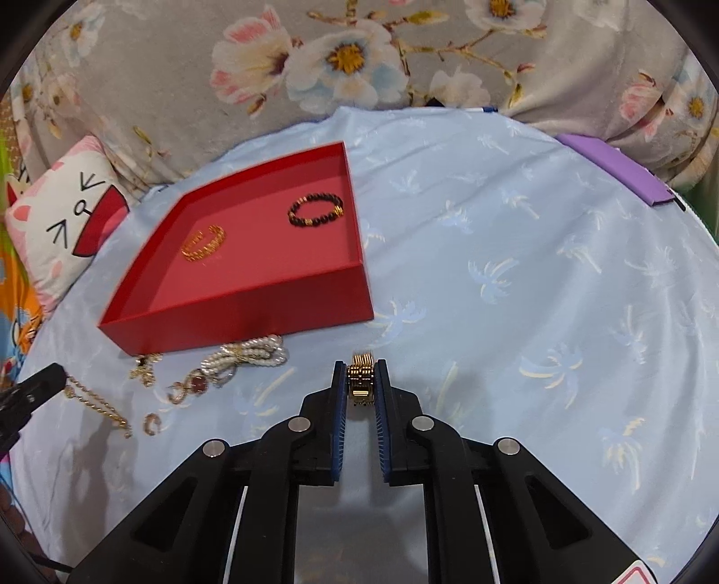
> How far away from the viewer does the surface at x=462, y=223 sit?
Maybe 9 inches.
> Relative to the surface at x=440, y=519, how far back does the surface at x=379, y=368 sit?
My estimate is 3 inches.
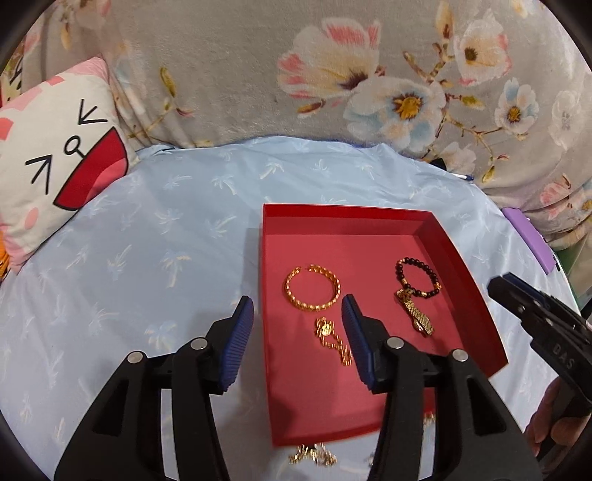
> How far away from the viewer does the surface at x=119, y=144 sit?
Maybe 13 inches.
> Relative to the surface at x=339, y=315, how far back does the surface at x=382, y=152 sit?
My estimate is 8 inches.
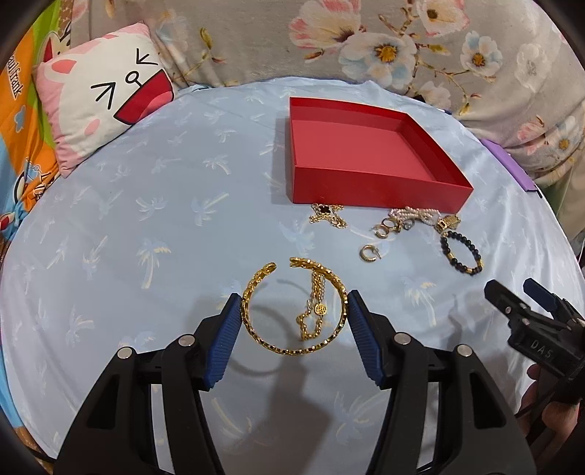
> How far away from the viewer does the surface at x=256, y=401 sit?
Maybe 5 inches.
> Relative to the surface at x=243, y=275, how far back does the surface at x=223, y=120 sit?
My estimate is 7 inches.
